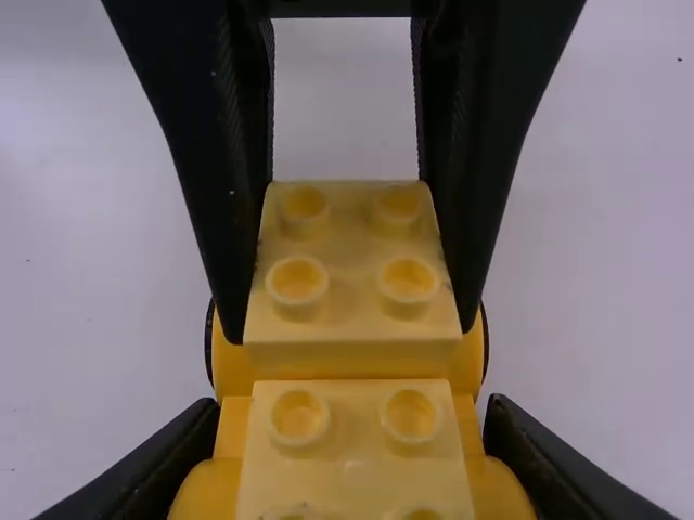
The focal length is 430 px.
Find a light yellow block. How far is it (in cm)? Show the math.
Location: (345, 450)
Endpoints: (245, 451), (461, 449)
Size in the image = sqrt((461 - 245)^2 + (451 - 449)^2) = 216 px
Actual size ≈ 3.1 cm
Distance = focal length * actual size / size in the image = 430 * 3.1 / 216 = 6.2 cm
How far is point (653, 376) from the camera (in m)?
0.12
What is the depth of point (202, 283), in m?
0.13
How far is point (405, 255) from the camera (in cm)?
7.2
